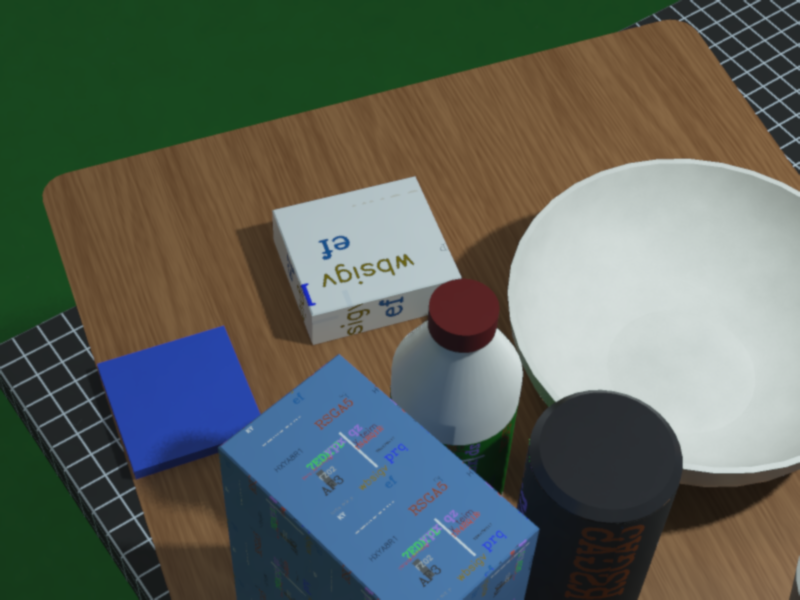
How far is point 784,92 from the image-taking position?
951mm

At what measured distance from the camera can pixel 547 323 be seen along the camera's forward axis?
81.2 cm

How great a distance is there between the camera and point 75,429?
0.789 metres

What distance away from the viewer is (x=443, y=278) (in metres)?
0.819

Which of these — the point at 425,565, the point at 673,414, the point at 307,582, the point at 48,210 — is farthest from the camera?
the point at 48,210

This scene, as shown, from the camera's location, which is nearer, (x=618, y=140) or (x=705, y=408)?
(x=705, y=408)

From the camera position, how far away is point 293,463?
23.09 inches

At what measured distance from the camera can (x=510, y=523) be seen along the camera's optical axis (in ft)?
1.883

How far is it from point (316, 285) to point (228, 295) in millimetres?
58

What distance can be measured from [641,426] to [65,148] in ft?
5.092

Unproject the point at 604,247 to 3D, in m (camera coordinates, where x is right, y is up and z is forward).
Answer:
(0.113, 0.029, 0.841)

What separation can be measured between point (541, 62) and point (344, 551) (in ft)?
1.563

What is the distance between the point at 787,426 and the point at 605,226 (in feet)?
0.479

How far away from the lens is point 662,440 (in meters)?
0.653

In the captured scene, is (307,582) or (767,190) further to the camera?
(767,190)

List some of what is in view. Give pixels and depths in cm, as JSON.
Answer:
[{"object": "tile", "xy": [178, 400], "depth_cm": 79.2}, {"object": "box", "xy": [362, 258], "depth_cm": 82.6}]

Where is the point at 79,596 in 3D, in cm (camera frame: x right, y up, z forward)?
(-35.5, -32.8, 168.6)

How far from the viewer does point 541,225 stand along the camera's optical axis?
2.637 ft
